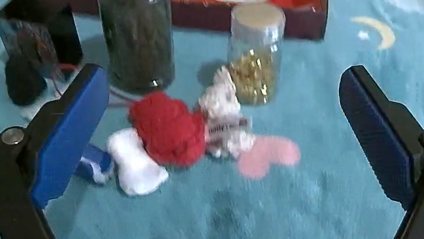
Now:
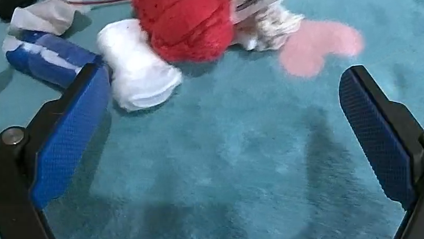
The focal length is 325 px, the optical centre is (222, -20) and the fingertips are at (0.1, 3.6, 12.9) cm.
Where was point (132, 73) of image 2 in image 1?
[132, 170]
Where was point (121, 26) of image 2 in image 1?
[123, 134]
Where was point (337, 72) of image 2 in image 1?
[277, 176]
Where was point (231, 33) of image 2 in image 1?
[204, 147]
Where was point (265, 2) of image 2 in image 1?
[229, 131]
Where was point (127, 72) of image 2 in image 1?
[129, 168]
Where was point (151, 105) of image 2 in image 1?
[146, 192]
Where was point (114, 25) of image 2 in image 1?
[119, 133]
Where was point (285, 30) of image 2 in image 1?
[242, 147]
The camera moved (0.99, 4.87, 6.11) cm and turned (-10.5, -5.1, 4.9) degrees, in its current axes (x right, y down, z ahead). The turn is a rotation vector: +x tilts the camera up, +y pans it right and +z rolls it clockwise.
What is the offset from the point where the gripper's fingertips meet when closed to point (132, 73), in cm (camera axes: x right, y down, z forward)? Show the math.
Match in image 1: (132, 170)
Lens distortion: too large to triangulate
Depth by eye ~ 13.7 cm
Right of the camera ~ -4.0 cm
Down from the camera ~ 4.2 cm
Offset = (right, down, depth) - fingertips = (-4.0, 4.2, 13.7) - (0.1, 3.6, 12.9) = (-4.1, 0.6, 0.8) cm
Between the fingers? maybe
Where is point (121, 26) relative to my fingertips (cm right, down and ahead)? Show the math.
Match in image 1: (123, 134)
Lens distortion: too large to triangulate
Depth by eye ~ 15.3 cm
Right of the camera ~ -5.0 cm
Down from the camera ~ 2.2 cm
Offset = (right, down, depth) - fingertips = (-5.0, 2.2, 15.3) - (0.1, 3.6, 12.9) = (-5.1, -1.4, 2.4) cm
Between the fingers? no
